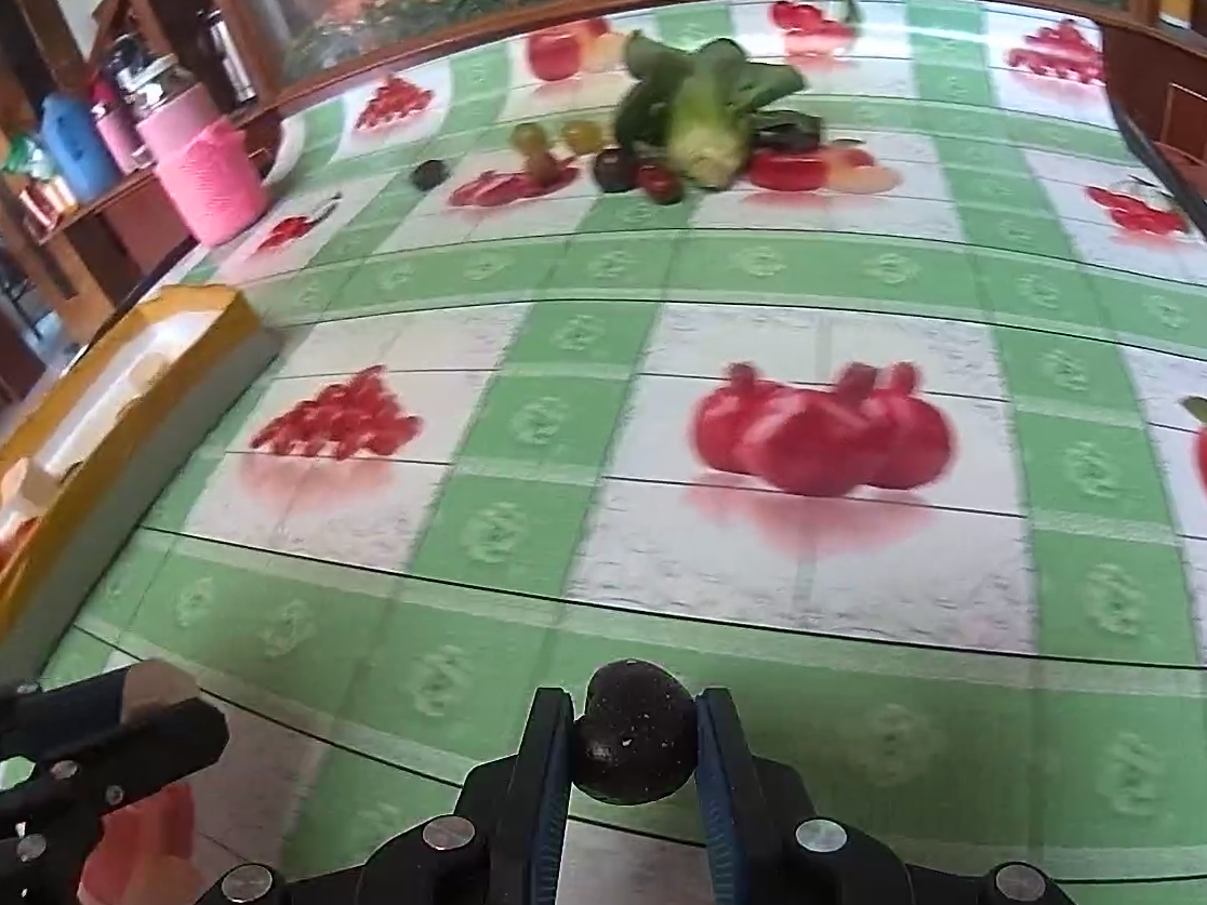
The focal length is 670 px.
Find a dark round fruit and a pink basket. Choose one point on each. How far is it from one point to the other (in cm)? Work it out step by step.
Dark round fruit: pixel (637, 739), depth ≈ 11.0 cm
Pink basket: pixel (216, 191), depth ≈ 42.9 cm
Gap across the image ≈ 47.4 cm
Depth gap = 42.9 - 11.0 = 31.9 cm
Total distance = √(gap across the image² + depth gap²) = √(47.4² + 31.9²) = 57.1 cm
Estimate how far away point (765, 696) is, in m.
0.16
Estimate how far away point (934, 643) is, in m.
0.16
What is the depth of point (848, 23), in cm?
35.9
